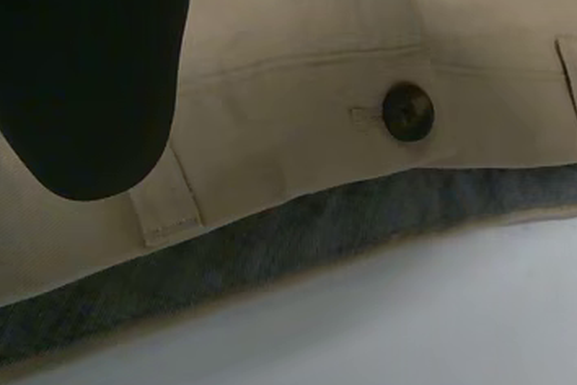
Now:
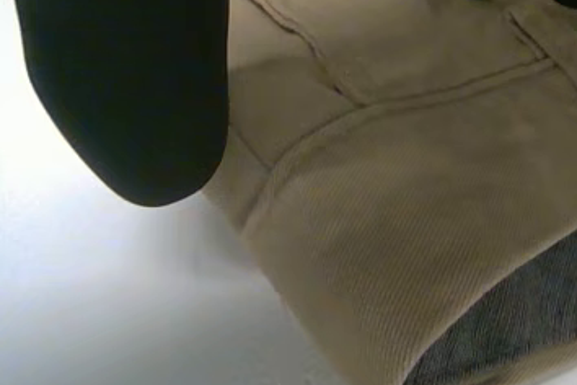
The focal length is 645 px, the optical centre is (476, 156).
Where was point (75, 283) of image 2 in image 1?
out of view
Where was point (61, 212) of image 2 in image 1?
out of view
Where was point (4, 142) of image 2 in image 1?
out of view
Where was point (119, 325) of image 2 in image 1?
out of view
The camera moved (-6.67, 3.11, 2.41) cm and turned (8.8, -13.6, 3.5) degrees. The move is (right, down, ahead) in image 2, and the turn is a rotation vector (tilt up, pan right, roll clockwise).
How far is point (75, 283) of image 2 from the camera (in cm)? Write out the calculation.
In image 1: out of view, so can't triangulate
Depth ~ 11.4 cm
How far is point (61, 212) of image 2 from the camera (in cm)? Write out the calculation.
In image 1: out of view, so can't triangulate
Depth ~ 11.8 cm
